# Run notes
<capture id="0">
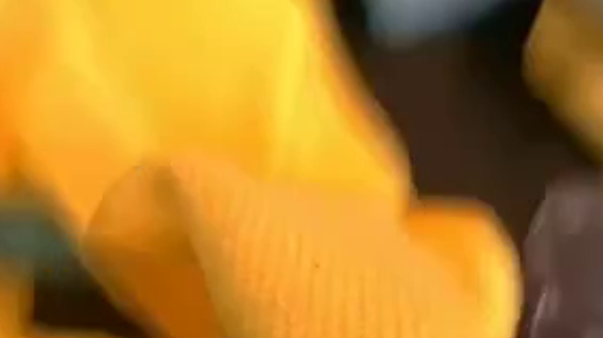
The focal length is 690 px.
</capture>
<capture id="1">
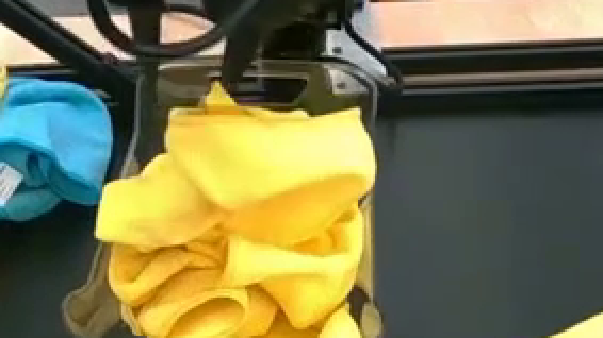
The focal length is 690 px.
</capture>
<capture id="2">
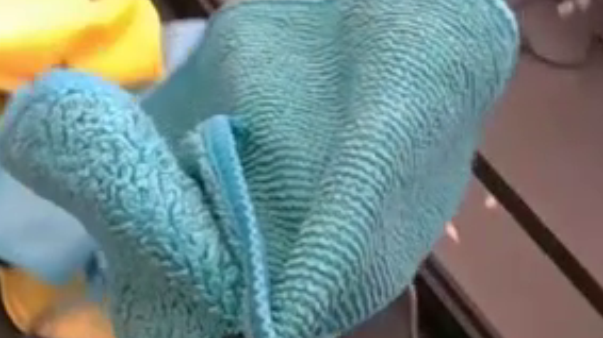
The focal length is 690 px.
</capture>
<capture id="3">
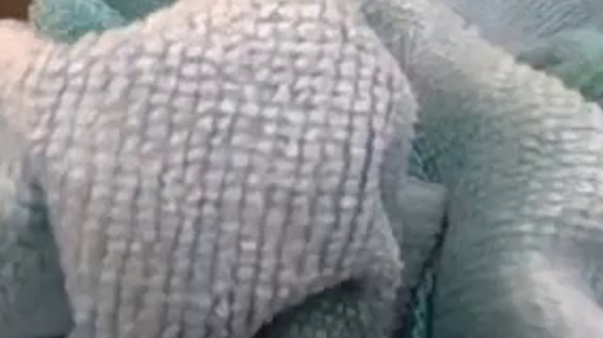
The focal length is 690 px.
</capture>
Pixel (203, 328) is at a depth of 7.9 centimeters.
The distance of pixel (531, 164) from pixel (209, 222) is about 4.5 centimeters.
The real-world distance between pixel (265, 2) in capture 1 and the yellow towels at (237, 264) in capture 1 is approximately 13.2 centimeters.
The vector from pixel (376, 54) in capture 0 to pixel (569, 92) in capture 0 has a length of 9.5 centimeters.
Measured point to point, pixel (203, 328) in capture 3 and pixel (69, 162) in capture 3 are 2.5 centimeters apart.
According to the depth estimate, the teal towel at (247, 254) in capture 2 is 10.8 centimeters from the camera.
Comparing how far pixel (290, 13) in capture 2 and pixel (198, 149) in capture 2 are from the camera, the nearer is pixel (198, 149) in capture 2.
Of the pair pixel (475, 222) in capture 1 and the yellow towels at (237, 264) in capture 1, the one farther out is pixel (475, 222) in capture 1.
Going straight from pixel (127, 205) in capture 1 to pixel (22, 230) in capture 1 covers 21.6 centimeters.
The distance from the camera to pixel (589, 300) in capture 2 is 171.3 centimeters.
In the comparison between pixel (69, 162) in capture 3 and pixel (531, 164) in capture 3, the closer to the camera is pixel (69, 162) in capture 3.
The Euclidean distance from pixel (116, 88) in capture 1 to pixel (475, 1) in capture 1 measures 39.7 centimeters.
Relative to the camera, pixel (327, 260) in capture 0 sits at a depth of 9.6 centimeters.
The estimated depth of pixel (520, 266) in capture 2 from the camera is 170.5 centimeters.
